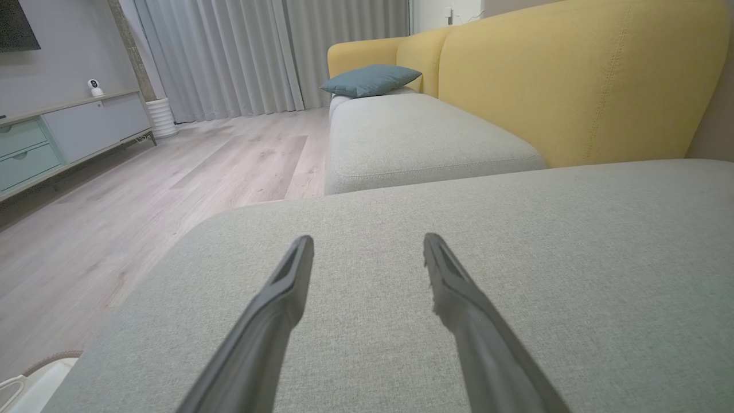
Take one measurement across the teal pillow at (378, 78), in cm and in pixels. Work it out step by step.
Actual span ≈ 53.2 cm
Edge pixels: (330, 92), (412, 70)
Span in pixels = sqrt((412 - 330)^2 + (92 - 70)^2) = 85 px
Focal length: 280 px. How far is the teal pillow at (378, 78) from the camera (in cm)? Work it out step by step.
Depth = focal length * actual span / span in pixels = 280 * 53.2 / 85 = 175.2 cm
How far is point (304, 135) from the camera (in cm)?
241.8
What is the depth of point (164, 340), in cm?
26.3
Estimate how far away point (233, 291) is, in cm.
30.5
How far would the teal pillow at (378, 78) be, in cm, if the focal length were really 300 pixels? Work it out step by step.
Depth = focal length * actual span / span in pixels = 300 * 53.2 / 85 = 187.8 cm
